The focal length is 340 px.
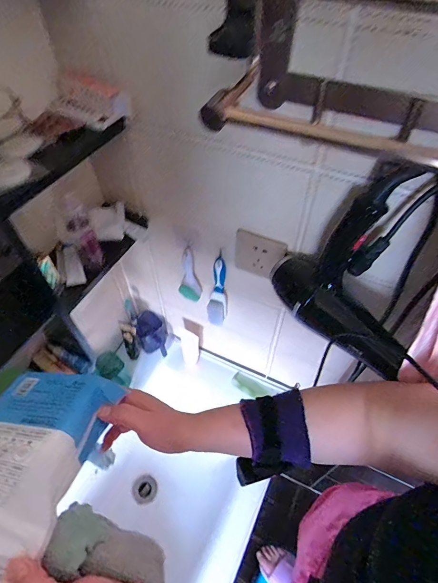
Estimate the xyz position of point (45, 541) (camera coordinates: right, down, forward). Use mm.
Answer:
(-135, 195, 266)

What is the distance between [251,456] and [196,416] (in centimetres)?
8.0

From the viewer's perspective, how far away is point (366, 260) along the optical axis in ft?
1.407

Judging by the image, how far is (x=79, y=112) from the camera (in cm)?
47.2

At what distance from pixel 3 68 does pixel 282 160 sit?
16.11 inches

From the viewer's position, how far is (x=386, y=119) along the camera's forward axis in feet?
1.121

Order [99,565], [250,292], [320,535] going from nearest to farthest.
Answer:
[99,565] < [320,535] < [250,292]

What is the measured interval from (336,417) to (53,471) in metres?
0.289

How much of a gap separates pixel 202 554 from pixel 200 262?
2.313 ft

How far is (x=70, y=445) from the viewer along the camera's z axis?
312mm

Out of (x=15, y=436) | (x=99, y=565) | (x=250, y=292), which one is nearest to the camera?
(x=99, y=565)

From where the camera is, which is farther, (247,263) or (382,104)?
(247,263)

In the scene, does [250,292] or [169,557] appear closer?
[250,292]

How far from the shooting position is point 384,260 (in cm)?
47.5

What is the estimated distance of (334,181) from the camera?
418 mm

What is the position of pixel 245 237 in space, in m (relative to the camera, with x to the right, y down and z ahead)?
(0.042, -0.088, 0.549)

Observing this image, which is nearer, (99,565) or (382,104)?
(99,565)

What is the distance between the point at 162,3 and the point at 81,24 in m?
0.128

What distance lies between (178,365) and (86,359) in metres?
0.339

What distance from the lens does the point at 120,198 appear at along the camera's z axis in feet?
2.062

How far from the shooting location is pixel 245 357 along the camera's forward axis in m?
0.871

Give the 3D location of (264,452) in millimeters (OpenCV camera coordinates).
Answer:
(52, 184, 389)

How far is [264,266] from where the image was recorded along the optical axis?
57.2 cm
